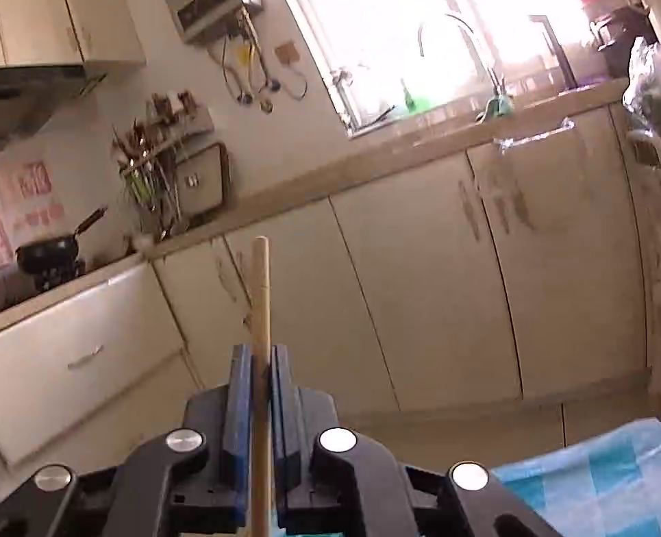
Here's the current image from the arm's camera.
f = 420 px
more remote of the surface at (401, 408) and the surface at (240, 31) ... the surface at (240, 31)
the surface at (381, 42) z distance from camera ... 143.5 centimeters
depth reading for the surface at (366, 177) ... 101.7 centimeters
